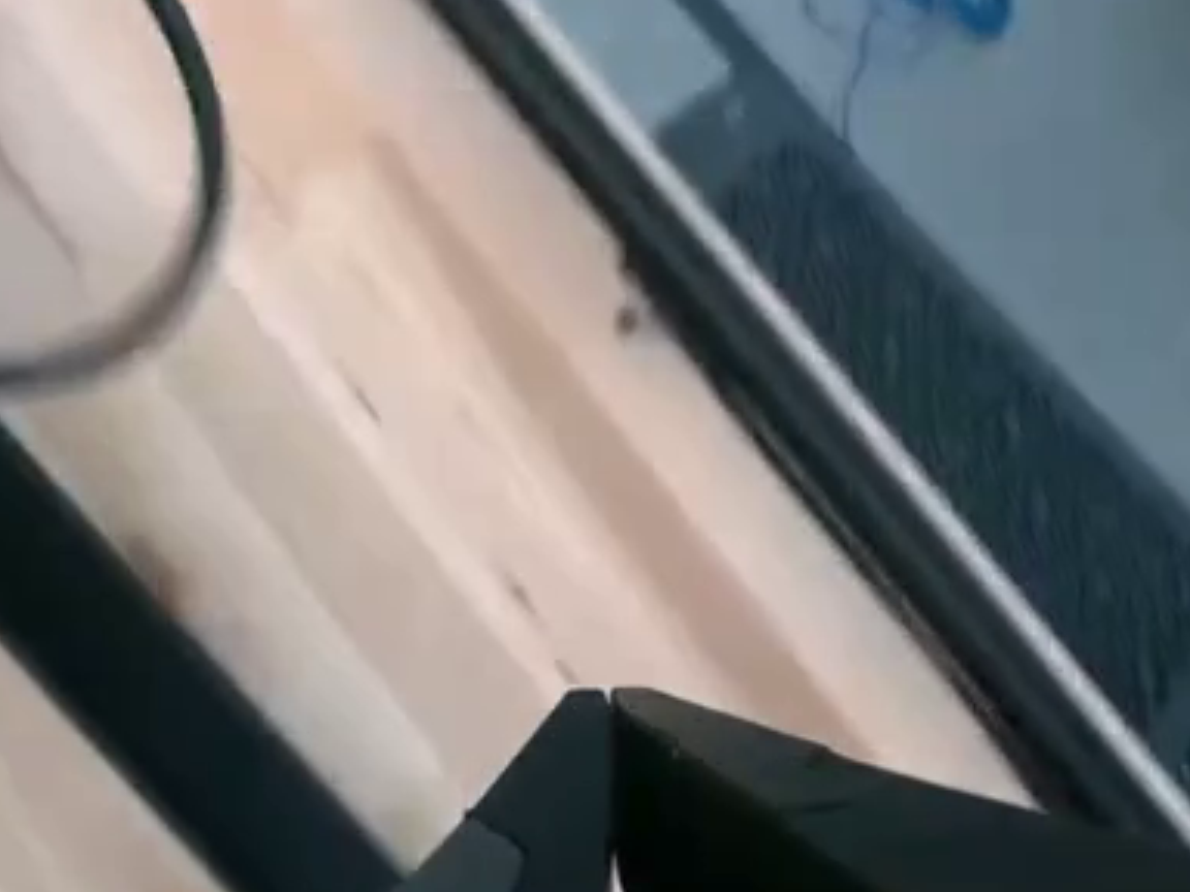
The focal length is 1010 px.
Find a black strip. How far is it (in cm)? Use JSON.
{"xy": [1073, 769], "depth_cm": 38.2}
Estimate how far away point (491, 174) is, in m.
0.41
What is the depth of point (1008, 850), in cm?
6.0
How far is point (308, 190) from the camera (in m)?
0.39
